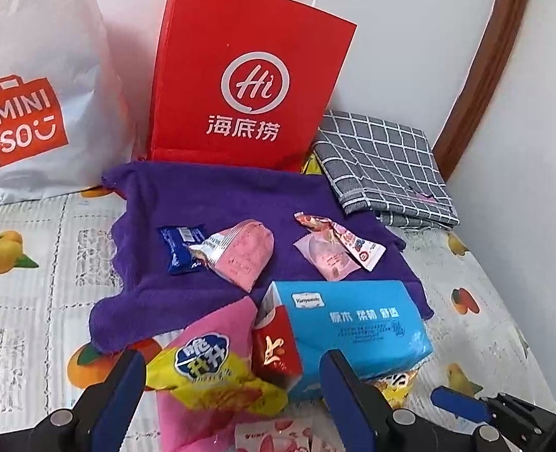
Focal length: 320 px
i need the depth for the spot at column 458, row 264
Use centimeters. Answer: roughly 52 centimeters
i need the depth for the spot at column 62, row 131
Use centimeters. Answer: roughly 27 centimeters
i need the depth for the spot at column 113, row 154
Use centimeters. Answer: roughly 34 centimeters
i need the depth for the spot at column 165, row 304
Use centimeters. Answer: roughly 23 centimeters
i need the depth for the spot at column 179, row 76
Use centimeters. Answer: roughly 32 centimeters
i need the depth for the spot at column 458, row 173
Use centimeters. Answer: roughly 74 centimeters
